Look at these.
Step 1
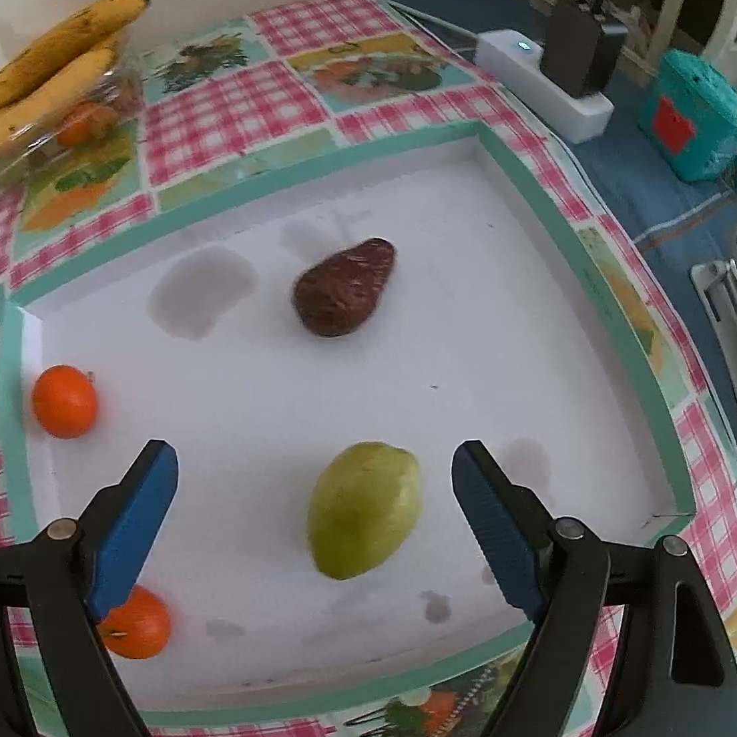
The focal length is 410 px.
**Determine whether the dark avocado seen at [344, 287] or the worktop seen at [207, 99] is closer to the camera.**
The dark avocado is closest.

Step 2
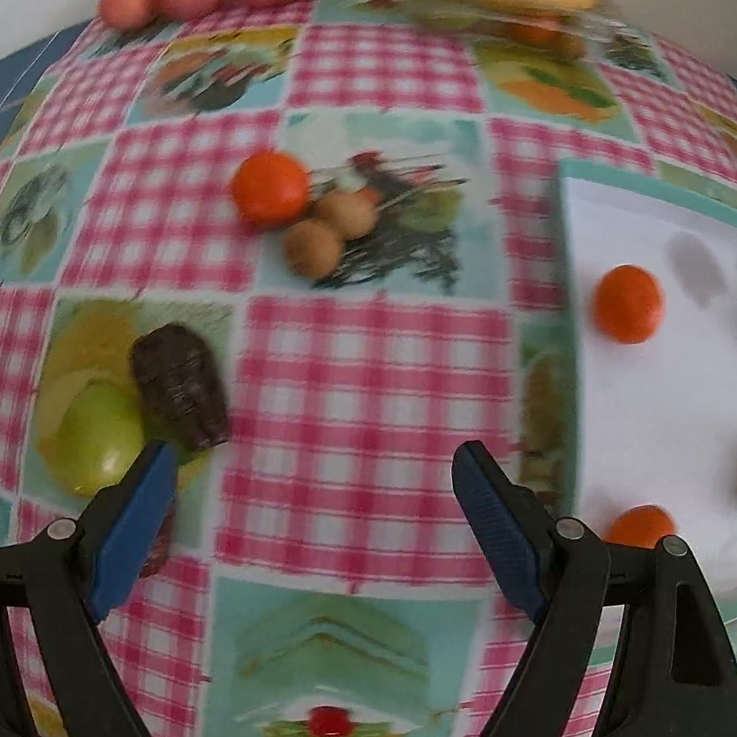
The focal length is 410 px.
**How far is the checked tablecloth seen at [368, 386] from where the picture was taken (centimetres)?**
17.1 centimetres, roughly.

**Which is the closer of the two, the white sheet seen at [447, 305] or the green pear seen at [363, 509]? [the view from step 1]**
Should be the green pear.

